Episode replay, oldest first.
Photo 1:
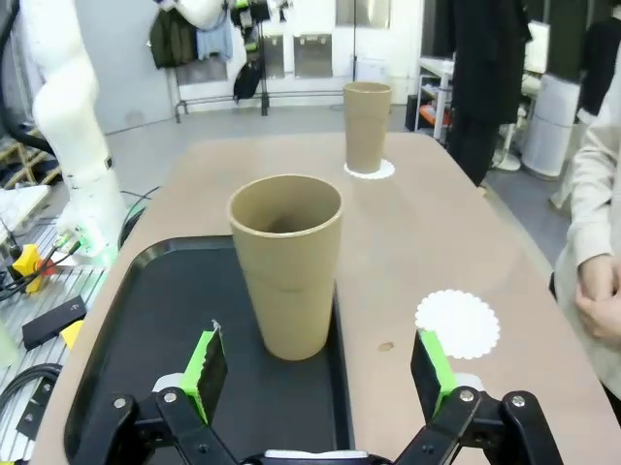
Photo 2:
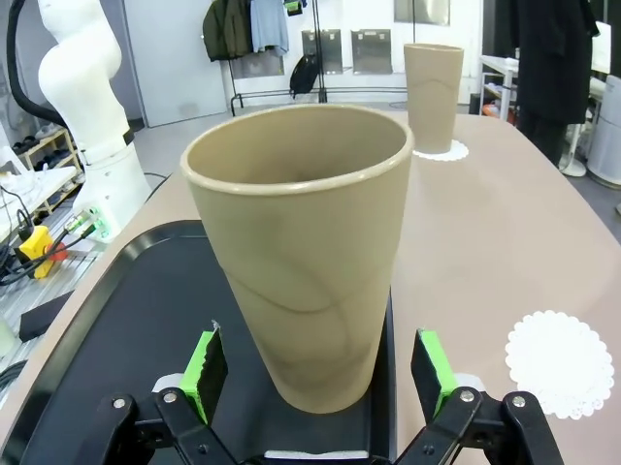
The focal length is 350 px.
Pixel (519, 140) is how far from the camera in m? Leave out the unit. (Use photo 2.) 0.53
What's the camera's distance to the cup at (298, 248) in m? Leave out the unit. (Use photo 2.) 0.10
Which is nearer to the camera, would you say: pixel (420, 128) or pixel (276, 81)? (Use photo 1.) pixel (420, 128)
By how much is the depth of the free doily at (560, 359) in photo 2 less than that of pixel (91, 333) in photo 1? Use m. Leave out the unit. 0.14
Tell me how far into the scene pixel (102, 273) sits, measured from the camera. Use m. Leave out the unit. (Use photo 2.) 0.32
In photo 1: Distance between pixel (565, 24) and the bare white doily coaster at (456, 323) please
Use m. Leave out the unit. 4.50
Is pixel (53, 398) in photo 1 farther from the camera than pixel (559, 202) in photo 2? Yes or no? no
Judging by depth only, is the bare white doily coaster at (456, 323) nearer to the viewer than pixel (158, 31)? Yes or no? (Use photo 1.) yes
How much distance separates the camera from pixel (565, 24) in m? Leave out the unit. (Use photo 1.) 2.71
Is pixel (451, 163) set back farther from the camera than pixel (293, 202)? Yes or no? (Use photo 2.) yes
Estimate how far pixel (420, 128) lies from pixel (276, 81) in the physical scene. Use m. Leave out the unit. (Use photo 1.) 1.68
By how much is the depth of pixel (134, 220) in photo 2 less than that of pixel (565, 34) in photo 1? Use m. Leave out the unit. 2.32
